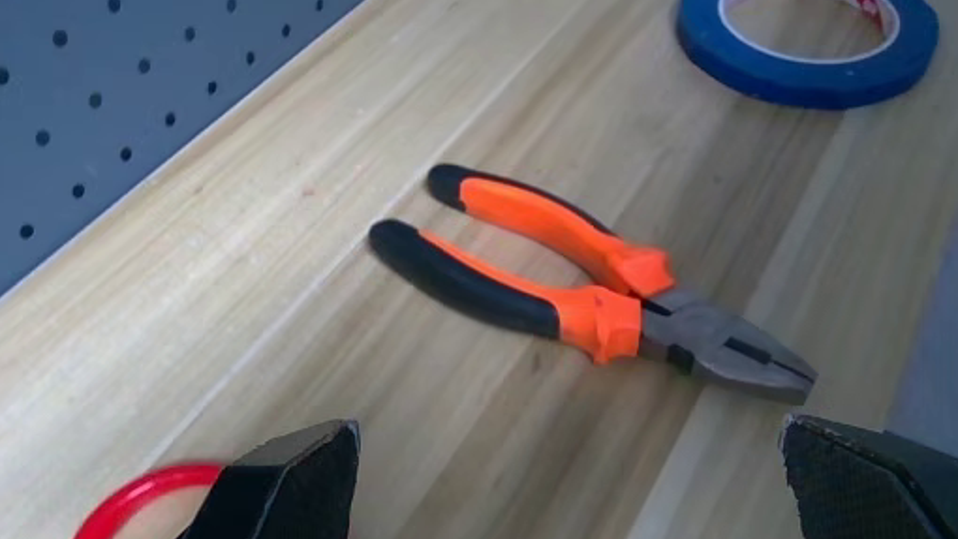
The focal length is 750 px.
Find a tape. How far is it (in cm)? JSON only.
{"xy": [881, 74], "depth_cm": 31.3}
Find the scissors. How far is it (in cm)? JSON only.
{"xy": [635, 314], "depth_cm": 23.9}
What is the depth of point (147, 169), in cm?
32.1
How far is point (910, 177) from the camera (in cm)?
29.0
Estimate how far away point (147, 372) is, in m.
0.254
